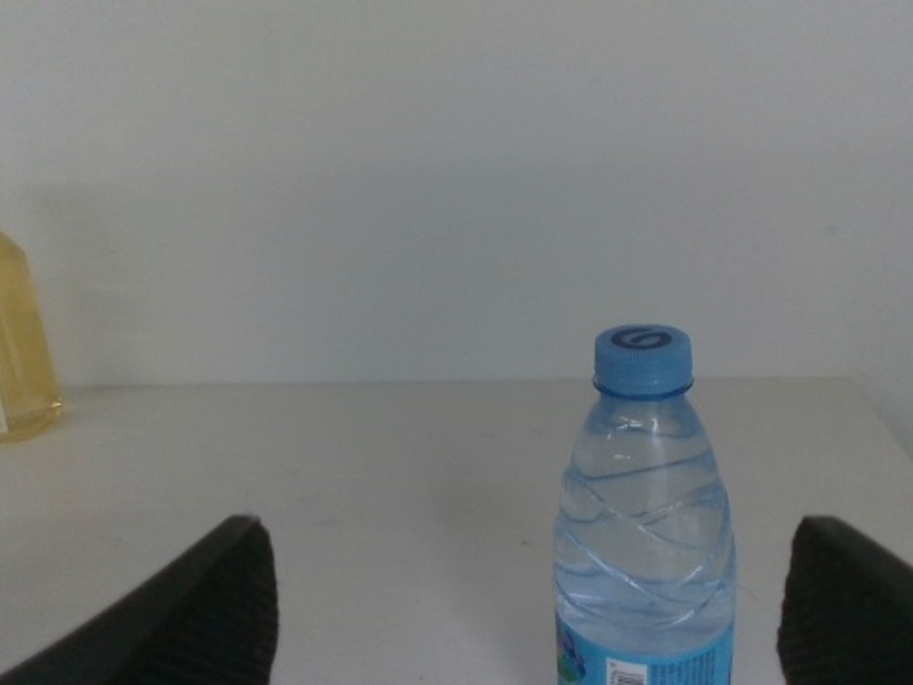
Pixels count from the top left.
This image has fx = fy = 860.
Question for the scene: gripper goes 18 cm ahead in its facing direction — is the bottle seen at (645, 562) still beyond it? No.
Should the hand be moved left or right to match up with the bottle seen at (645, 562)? right
